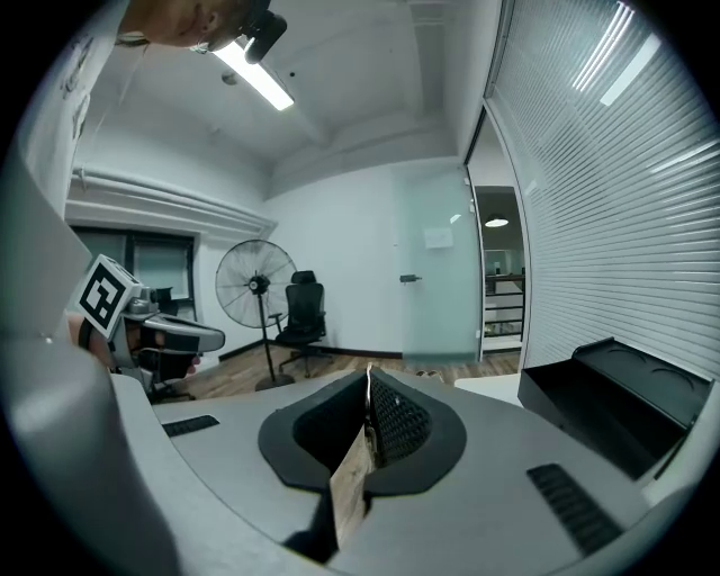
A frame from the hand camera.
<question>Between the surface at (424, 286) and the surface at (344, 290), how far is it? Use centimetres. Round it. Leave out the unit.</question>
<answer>93</answer>
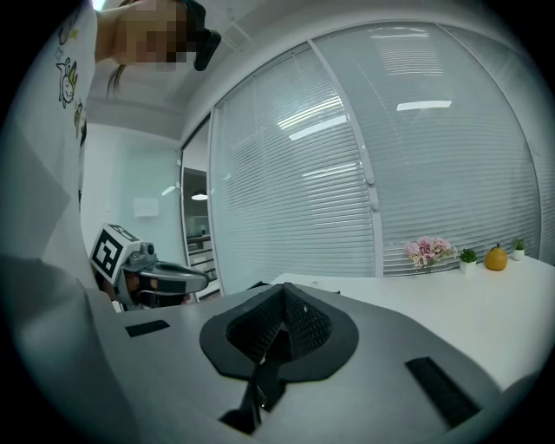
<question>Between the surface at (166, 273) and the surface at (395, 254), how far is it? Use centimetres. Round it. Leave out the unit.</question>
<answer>62</answer>
